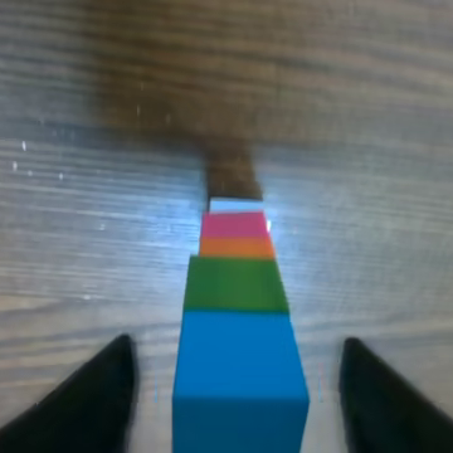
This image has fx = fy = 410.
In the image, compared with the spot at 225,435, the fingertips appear higher.
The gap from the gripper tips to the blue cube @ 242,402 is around 23 mm.
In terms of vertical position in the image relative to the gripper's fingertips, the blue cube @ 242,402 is further down.
